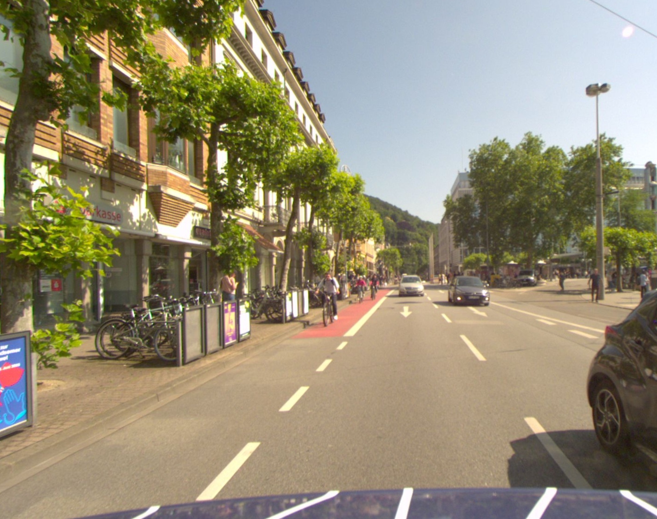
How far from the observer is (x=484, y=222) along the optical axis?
172 feet

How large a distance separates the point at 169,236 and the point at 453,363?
461 inches

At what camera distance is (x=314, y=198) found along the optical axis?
1844 centimetres

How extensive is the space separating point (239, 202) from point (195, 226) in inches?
267

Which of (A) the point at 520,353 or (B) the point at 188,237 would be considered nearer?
(A) the point at 520,353

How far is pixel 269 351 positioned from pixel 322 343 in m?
1.38

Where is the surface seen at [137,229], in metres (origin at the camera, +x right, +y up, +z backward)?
(-5.63, 0.90, -14.53)

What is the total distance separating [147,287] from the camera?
1473cm

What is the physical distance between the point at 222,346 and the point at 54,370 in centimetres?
302

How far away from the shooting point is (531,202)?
1539 inches

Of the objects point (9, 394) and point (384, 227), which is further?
point (384, 227)

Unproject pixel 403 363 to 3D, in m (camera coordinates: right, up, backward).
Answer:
(1.52, -2.02, -8.07)

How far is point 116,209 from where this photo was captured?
13625mm

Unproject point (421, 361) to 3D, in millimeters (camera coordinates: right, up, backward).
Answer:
(1877, -2000, -8029)

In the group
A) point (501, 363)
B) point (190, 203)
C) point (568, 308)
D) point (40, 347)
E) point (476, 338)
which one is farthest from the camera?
point (568, 308)

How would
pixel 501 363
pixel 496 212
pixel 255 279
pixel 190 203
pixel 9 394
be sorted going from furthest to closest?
pixel 496 212
pixel 255 279
pixel 190 203
pixel 501 363
pixel 9 394

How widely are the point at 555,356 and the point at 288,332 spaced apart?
730 cm

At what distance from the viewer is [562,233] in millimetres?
49205

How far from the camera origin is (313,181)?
55.3 feet

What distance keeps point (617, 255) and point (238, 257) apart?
101ft

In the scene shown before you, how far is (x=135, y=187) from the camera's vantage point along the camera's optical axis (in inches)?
560

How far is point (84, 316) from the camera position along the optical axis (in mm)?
12209

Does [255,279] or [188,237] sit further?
[255,279]
